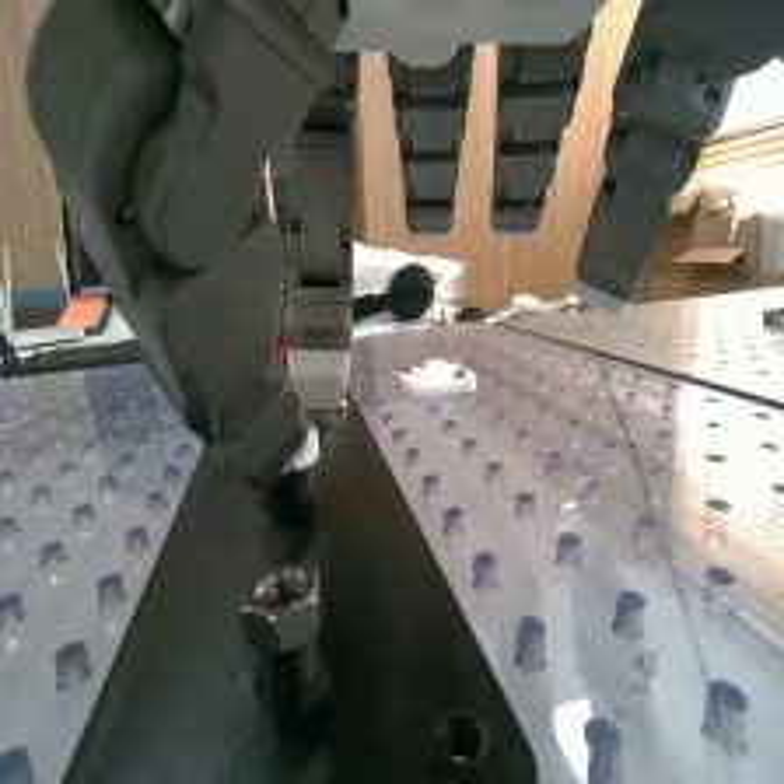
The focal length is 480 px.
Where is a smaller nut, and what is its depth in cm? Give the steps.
Pixel: (281, 614)
Edge pixels: (241, 614), (318, 607)
Size in pixels = sqrt((318 - 241)^2 + (614 - 607)^2) = 77 px
Actual size ≈ 1.3 cm
Distance from the camera = focal length * actual size / size in pixels = 480 * 1.3 / 77 = 8.1 cm
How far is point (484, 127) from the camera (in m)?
2.80
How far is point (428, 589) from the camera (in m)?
0.11
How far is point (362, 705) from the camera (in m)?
0.08
